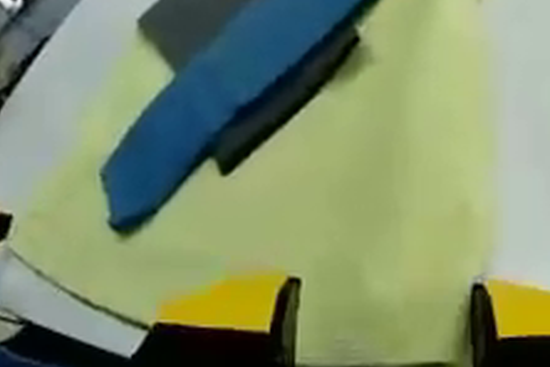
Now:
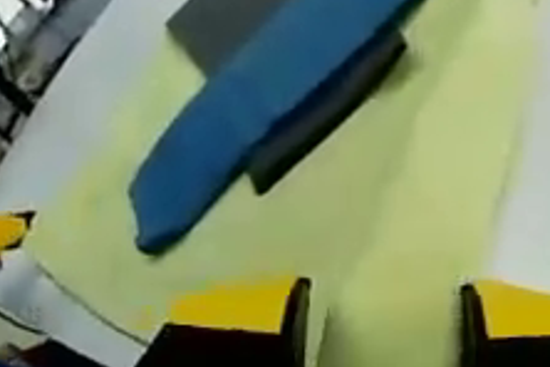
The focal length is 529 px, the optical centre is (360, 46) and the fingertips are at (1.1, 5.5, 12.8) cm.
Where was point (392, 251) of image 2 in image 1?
[356, 235]
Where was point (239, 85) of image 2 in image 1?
[206, 77]
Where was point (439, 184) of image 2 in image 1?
[397, 171]
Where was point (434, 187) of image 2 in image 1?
[392, 174]
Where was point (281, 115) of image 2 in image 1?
[244, 103]
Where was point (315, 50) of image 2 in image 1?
[277, 45]
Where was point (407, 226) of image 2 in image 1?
[368, 211]
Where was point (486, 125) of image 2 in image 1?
[434, 118]
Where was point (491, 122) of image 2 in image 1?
[439, 115]
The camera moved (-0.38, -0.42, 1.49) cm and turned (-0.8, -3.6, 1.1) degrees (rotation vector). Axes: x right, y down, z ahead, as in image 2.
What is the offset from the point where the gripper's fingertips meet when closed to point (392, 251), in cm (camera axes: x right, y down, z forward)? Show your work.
Match in image 1: (356, 235)
Lens distortion: too large to triangulate
Depth by eye: about 13.5 cm
Right of the camera: about 0.9 cm
Down from the camera: about 5.5 cm
From the fingertips = (right, down, depth) - fingertips = (0.9, 5.5, 13.5) - (1.1, 5.5, 12.8) = (-0.2, 0.0, 0.7) cm
Would the fingertips close on that exact spot? maybe
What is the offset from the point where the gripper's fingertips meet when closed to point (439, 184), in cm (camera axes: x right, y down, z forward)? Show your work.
Match in image 1: (397, 171)
Lens distortion: too large to triangulate
Depth by eye: about 14.8 cm
Right of the camera: about 2.3 cm
Down from the camera: about 4.0 cm
From the fingertips = (right, down, depth) - fingertips = (2.3, 4.0, 14.8) - (1.1, 5.5, 12.8) = (1.2, -1.5, 2.0) cm
Would the fingertips close on that exact spot? no
